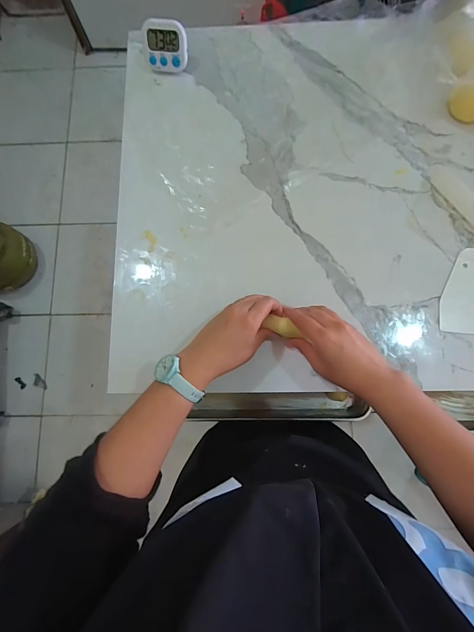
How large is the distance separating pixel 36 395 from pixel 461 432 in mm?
1346

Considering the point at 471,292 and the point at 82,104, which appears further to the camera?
the point at 82,104

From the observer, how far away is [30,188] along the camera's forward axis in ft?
4.50

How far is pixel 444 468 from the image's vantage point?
29.6 cm

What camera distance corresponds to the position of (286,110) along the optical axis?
0.48m

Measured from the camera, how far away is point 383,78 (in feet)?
1.55

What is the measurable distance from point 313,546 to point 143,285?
1.194 feet

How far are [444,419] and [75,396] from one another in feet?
4.11

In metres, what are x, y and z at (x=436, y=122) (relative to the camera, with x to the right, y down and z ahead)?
(0.297, -0.288, 0.465)

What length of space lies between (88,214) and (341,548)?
1.47 m

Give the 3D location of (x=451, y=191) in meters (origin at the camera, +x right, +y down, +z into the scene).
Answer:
(0.309, -0.179, 0.449)

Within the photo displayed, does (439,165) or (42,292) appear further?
(42,292)

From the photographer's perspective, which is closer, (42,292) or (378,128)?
(378,128)

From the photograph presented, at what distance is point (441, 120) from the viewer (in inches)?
18.26

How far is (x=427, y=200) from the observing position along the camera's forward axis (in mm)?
452

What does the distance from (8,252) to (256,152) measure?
105.7 centimetres

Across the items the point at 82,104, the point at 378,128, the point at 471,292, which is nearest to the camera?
the point at 471,292

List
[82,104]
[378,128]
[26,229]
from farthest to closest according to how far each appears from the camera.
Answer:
1. [82,104]
2. [26,229]
3. [378,128]

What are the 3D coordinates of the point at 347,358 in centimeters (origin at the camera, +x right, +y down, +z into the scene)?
(12.1, 4.7, 33.9)

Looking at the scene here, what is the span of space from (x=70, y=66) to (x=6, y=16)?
288 mm

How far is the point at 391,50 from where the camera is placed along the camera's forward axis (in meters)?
0.47

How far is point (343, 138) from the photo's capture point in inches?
18.62

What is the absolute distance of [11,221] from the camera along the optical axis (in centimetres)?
131.2
